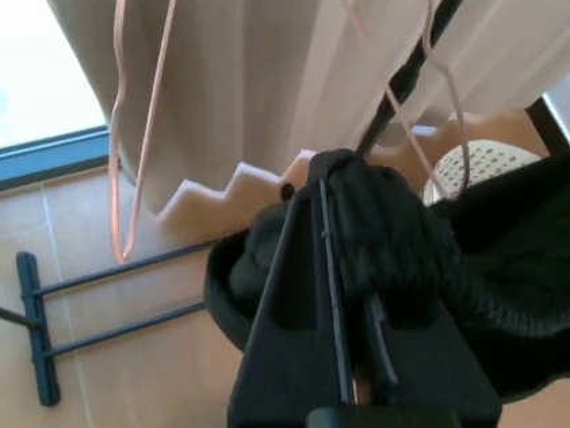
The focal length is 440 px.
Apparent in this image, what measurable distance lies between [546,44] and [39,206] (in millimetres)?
1458

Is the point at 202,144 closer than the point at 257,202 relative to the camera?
Yes

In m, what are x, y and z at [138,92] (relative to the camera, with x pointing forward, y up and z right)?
(0.842, 0.228, -0.274)

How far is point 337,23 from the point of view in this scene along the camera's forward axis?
0.867 m

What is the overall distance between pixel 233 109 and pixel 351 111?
12.95 inches

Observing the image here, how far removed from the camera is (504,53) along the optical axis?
1.130 m

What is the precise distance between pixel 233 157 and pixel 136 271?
410 millimetres

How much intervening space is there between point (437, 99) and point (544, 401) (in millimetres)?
913

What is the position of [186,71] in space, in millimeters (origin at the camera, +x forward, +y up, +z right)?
(833, 267, -184)

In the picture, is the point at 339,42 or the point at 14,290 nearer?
the point at 339,42

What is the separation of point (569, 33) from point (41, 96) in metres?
1.385

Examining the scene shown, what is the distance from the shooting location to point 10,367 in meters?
1.093

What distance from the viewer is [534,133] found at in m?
1.522

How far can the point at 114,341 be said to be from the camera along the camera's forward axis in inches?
45.11

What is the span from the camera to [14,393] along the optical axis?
1.075m

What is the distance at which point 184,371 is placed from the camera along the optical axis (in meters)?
1.136

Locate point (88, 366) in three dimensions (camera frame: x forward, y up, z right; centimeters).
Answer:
(111.9, -38.2, -49.1)

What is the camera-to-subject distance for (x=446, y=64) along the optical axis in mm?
1085

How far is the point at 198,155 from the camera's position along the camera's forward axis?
1146mm

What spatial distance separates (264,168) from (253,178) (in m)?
0.051
